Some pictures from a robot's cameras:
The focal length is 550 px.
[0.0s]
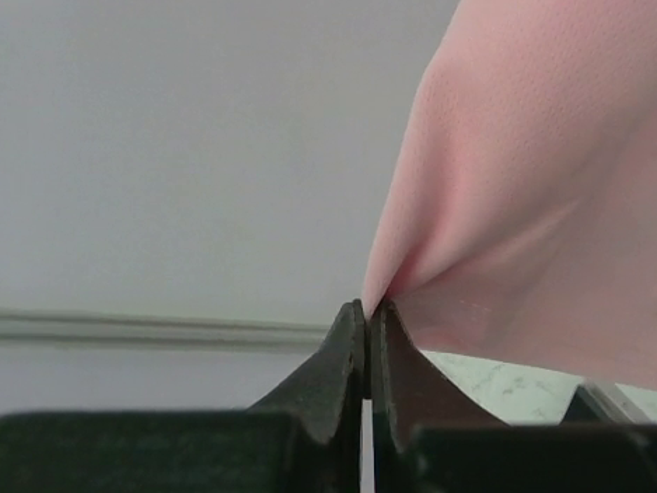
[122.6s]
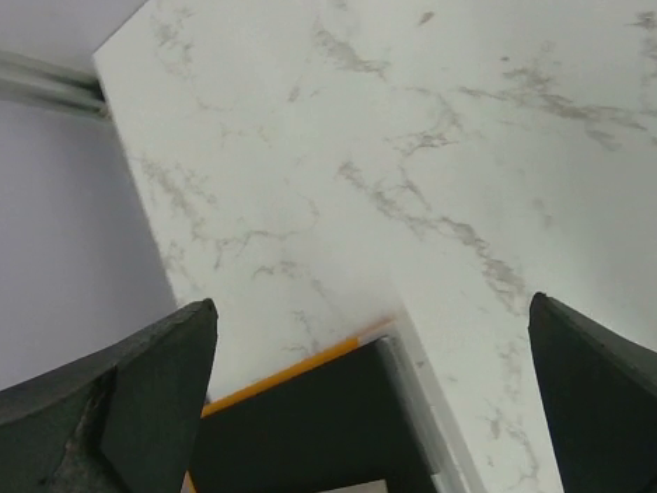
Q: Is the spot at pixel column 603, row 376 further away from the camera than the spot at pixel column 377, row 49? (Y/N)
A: N
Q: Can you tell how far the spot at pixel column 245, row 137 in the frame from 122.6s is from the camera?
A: 0.43 meters
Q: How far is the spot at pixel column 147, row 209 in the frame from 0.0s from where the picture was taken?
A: 0.60 meters
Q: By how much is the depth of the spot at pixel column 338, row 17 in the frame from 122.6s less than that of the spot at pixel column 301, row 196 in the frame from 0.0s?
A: 0.27 meters
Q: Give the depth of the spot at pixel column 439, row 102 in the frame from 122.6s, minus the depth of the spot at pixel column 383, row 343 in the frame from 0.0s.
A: 0.24 meters
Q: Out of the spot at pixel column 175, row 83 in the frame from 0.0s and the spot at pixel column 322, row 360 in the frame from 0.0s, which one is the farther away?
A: The spot at pixel column 175, row 83 in the frame from 0.0s
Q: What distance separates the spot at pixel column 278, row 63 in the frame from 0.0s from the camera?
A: 0.56 meters
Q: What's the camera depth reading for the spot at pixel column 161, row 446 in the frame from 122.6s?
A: 0.12 meters
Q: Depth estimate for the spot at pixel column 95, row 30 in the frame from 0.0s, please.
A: 0.49 meters
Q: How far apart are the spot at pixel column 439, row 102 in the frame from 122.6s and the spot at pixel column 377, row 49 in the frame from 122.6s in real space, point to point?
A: 0.06 meters
